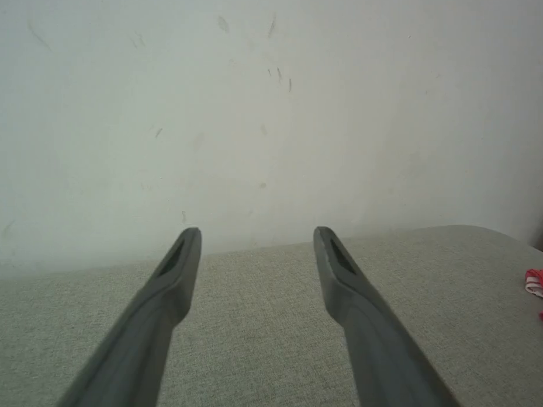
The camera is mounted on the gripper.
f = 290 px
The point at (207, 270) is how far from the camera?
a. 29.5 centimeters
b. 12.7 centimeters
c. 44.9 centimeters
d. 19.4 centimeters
a. 29.5 centimeters
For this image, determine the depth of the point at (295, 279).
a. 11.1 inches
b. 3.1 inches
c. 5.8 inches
a. 11.1 inches
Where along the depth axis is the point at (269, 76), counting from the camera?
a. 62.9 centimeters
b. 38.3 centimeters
b. 38.3 centimeters
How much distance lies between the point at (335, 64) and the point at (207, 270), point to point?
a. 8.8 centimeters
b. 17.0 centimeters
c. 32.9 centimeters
c. 32.9 centimeters
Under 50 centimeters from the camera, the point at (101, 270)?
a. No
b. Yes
b. Yes
